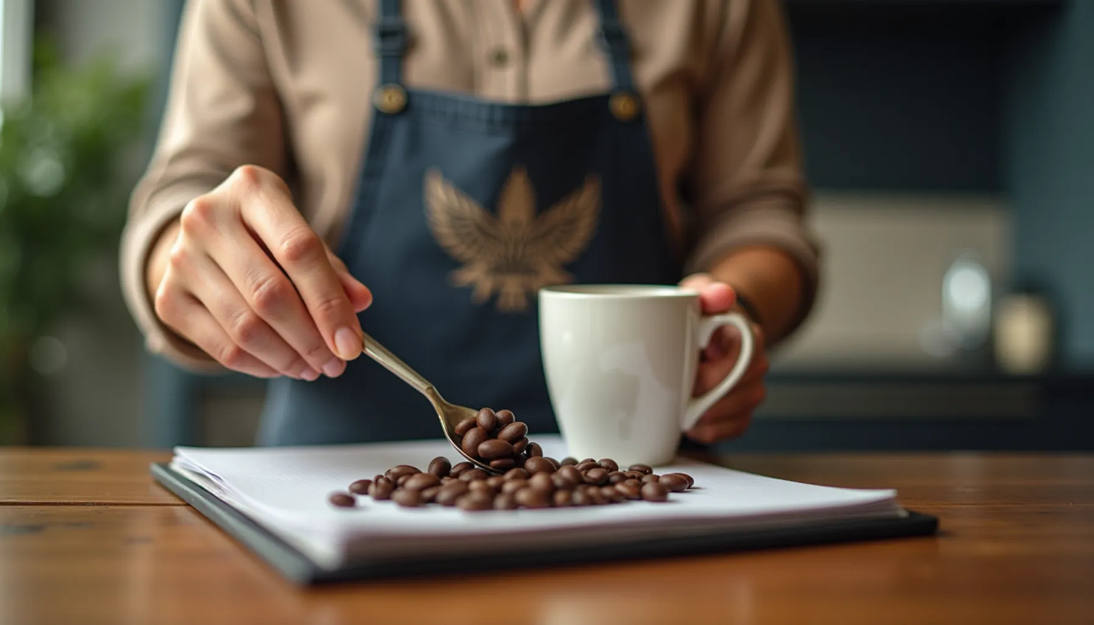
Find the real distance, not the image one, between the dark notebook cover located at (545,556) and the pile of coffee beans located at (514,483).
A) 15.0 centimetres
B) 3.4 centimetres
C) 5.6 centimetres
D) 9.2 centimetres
C)

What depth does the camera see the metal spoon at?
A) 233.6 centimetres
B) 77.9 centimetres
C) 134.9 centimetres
B)

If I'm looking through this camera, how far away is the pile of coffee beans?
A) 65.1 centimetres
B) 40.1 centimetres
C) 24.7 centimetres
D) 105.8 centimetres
A)

